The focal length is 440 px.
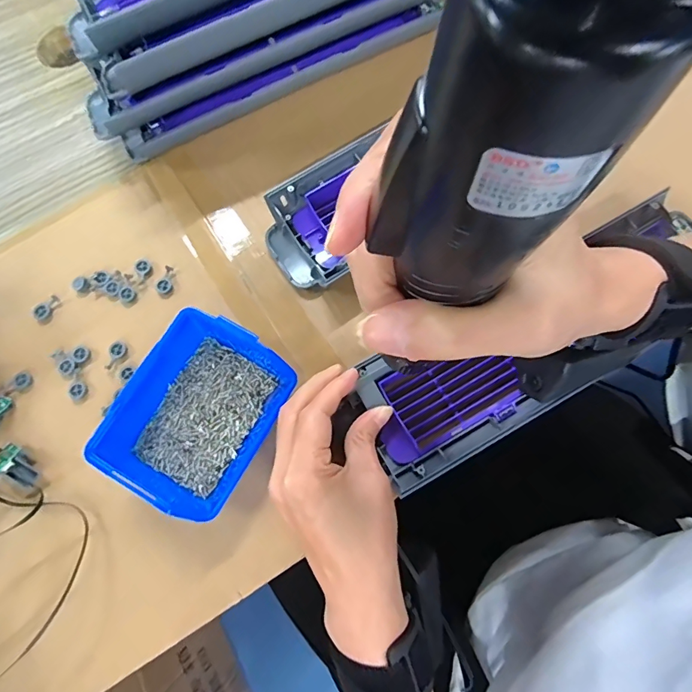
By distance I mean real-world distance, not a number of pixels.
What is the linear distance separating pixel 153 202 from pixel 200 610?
0.983 feet

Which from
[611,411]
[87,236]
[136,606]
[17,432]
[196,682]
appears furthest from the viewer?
[196,682]

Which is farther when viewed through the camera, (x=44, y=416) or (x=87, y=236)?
(x=87, y=236)

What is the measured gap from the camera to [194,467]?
0.283 m

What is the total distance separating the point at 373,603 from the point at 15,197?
421 mm

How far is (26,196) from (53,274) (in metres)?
0.095

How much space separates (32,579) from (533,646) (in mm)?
334

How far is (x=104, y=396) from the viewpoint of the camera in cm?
31.5

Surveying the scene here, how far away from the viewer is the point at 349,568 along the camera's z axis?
0.230 meters

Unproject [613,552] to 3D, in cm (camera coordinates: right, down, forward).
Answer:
(21.5, 16.6, 35.6)

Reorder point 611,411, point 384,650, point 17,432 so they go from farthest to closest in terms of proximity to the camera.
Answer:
1. point 611,411
2. point 17,432
3. point 384,650

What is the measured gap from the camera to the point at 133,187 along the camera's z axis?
14.22 inches

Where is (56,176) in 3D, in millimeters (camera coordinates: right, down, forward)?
(-249, -145, 381)

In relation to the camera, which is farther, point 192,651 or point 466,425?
point 192,651

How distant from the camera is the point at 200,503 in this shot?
0.274 m

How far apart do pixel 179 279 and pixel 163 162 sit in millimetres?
109

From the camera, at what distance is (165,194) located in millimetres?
360

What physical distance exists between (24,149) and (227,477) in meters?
0.350

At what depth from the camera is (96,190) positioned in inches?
14.30

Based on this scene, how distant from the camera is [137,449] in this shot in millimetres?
287

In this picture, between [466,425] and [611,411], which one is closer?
[466,425]

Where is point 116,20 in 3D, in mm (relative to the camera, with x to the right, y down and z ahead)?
(-145, -206, 280)

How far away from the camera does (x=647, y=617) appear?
0.840 ft
